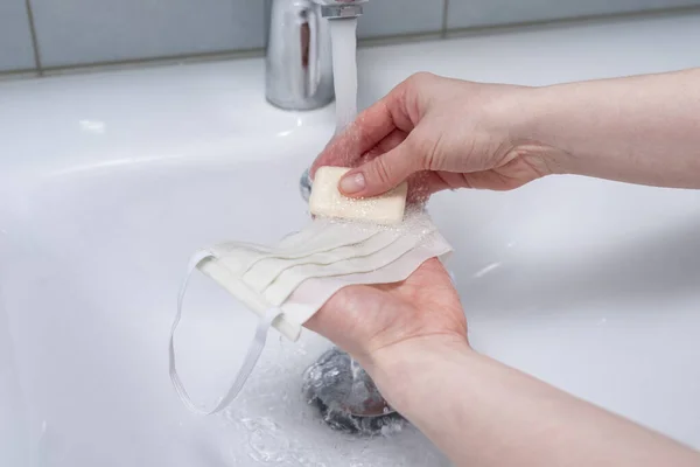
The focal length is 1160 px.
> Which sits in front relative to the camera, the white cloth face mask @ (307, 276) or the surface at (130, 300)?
The white cloth face mask @ (307, 276).
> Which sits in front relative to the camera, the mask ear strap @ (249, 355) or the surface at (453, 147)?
The mask ear strap @ (249, 355).
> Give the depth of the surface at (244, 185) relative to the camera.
891 mm.
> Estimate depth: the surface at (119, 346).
834 mm.
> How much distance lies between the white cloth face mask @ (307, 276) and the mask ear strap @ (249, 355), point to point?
67 mm.
